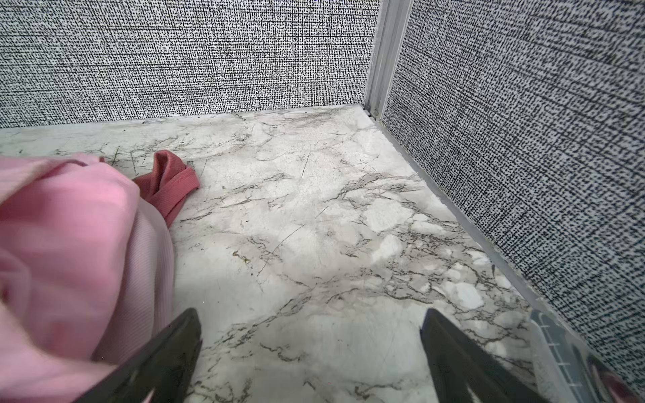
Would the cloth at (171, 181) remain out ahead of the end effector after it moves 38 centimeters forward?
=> nope
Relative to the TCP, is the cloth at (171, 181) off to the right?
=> nope
